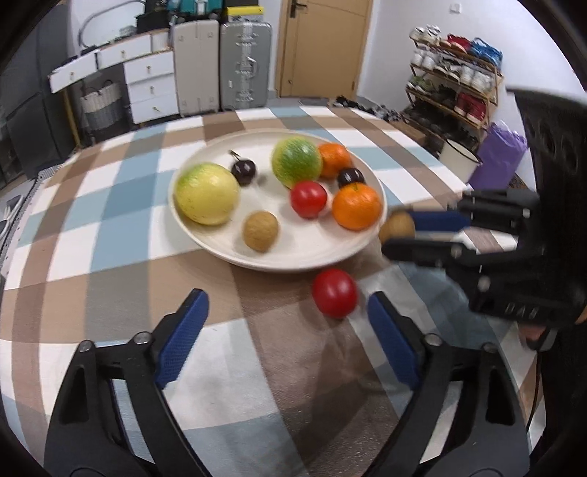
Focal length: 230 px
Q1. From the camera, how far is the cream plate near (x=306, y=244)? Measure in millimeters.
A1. 177 millimeters or so.

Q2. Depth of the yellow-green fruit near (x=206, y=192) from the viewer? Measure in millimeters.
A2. Estimated at 151 millimeters.

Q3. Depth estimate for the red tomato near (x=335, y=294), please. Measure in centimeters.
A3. It's about 12.7 centimeters away.

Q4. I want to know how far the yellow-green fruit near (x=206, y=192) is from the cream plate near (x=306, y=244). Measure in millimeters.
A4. ~85 millimeters

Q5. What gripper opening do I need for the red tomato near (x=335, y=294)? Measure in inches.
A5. Just about 1.1 inches.

